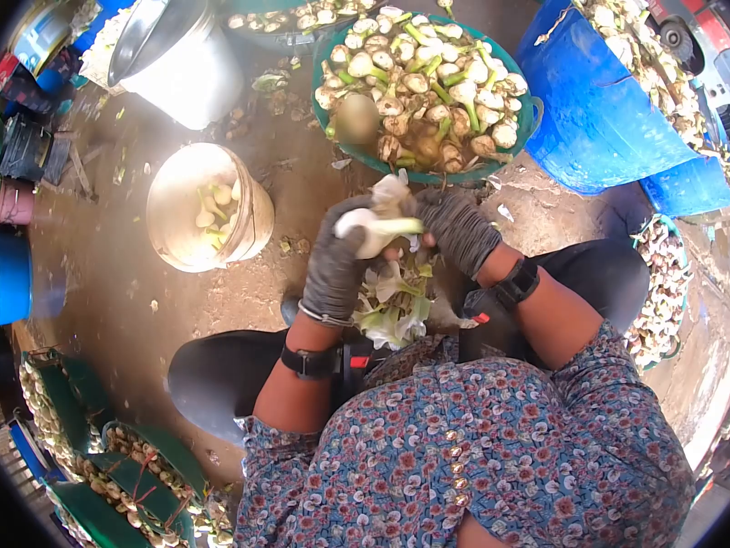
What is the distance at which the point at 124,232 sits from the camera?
2.381 feet

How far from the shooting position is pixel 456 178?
528 millimetres

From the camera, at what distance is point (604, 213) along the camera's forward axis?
0.715 metres

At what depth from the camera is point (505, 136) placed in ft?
1.629

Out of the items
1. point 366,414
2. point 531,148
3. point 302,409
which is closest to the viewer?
point 366,414

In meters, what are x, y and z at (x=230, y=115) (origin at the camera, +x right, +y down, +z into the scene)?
(-0.422, -0.480, 0.688)

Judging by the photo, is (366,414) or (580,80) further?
(580,80)

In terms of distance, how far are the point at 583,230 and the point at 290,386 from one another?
3.071 feet

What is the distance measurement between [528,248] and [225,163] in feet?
2.847

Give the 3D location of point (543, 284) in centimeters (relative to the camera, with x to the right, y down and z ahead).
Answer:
(20.5, 1.5, 27.5)

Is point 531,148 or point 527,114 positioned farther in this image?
point 531,148

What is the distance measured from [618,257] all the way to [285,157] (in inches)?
31.30

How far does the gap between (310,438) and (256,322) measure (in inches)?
19.95

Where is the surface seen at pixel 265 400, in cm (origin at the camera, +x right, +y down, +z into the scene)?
(-12.1, 15.5, 30.2)

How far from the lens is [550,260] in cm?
39.0

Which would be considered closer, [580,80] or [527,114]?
[580,80]

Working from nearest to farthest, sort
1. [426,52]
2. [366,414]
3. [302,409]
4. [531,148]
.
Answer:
[366,414]
[302,409]
[426,52]
[531,148]

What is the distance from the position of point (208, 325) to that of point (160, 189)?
42.4 centimetres

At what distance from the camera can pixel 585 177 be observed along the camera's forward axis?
0.583 meters

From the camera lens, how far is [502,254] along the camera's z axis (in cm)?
28.2

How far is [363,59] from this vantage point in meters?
0.460

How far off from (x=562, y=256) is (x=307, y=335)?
0.403 metres

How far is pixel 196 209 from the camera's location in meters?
0.634
